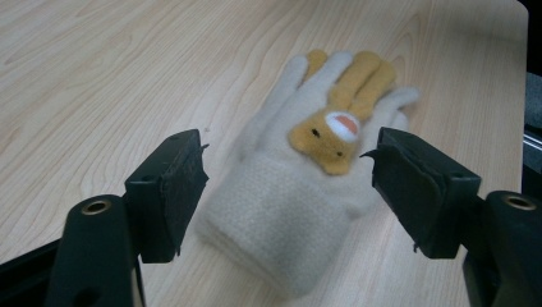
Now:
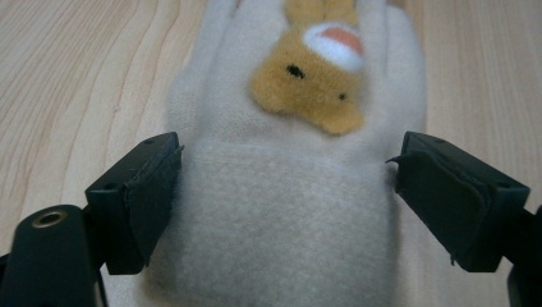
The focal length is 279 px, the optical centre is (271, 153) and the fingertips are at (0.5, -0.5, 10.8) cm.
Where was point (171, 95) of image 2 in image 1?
[247, 127]
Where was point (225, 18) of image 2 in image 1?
[292, 88]
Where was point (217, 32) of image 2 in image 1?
[284, 96]
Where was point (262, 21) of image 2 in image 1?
[312, 98]
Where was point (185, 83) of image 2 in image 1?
[257, 122]
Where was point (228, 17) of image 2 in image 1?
[294, 88]
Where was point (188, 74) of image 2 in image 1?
[260, 117]
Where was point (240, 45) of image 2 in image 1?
[293, 109]
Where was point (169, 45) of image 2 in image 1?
[247, 95]
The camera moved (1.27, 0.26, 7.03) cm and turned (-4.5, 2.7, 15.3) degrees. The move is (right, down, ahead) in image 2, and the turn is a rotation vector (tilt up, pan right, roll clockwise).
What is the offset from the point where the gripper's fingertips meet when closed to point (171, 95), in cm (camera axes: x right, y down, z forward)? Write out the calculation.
In image 1: (247, 127)
Lens distortion: small
Without the rotation = (247, 127) rotated by (4.5, -2.7, -15.3) degrees = (224, 114)
Shift in x = 224 - 171 = 53 px
Pixels from centre = 224 - 271 = -47 px
Depth = (focal length * move right - pixels from centre * move ahead) / shift = (279 * 1.27 - (-47) * 7.03) / 53 = (354.33 - (-330.41)) / 53 = 684.74 / 53 = 12.9 cm
Right of the camera = (x - centre x) * depth / focal length = (171 - 271) * 12.9 / 279 = -4.6 cm
Down from the camera = (y - centre y) * depth / focal length = (95 - 153) * 12.9 / 279 = -2.7 cm
Offset = (right, down, depth) - fingertips = (-4.6, -2.7, 12.9) - (0.5, -0.5, 10.8) = (-5.1, -2.2, 2.1) cm
Between the fingers? no
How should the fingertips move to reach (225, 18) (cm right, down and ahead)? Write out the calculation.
In image 1: (292, 88)
Lens distortion: small
Without the rotation = (292, 88) rotated by (4.5, -2.7, -15.3) degrees = (258, 63)
Shift in y = 63 - 18 = 45 px
Pixels from centre = 63 - 153 = -90 px
Depth = (focal length * move down - pixels from centre * move ahead) / shift = (279 * 0.26 - (-90) * 7.03) / 45 = (72.54 - (-632.7)) / 45 = 705.24 / 45 = 15.7 cm
Right of the camera = (x - centre x) * depth / focal length = (225 - 271) * 15.7 / 279 = -2.6 cm
Down from the camera = (y - centre y) * depth / focal length = (18 - 153) * 15.7 / 279 = -7.6 cm
Offset = (right, down, depth) - fingertips = (-2.6, -7.6, 15.7) - (0.5, -0.5, 10.8) = (-3.1, -7.1, 4.9) cm
Between the fingers? no
